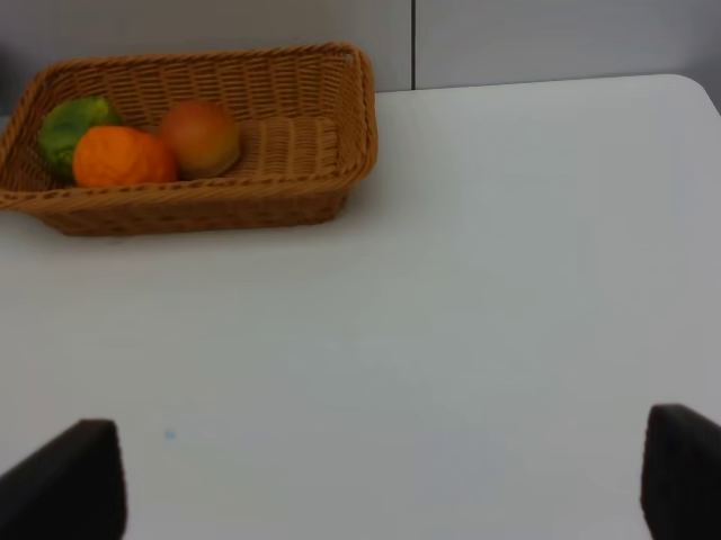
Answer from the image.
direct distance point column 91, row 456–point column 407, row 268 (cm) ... 40.9
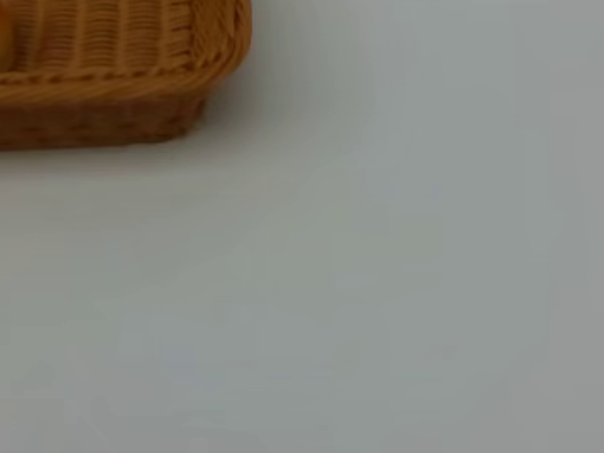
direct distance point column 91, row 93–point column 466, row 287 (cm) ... 19.6
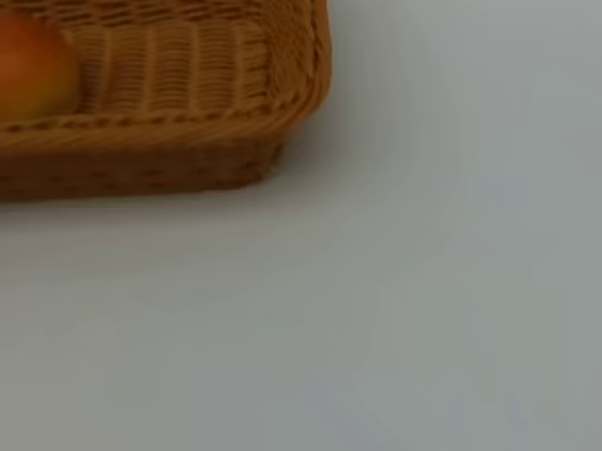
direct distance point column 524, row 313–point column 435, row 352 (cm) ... 4.6
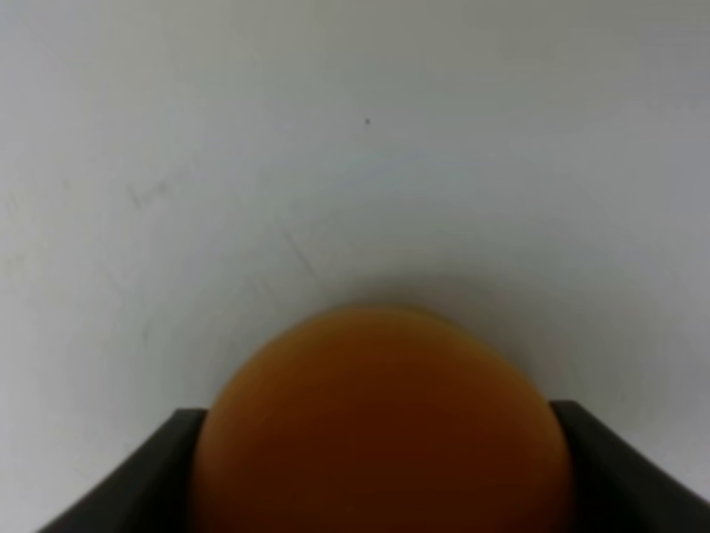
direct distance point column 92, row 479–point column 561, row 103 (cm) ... 10.6
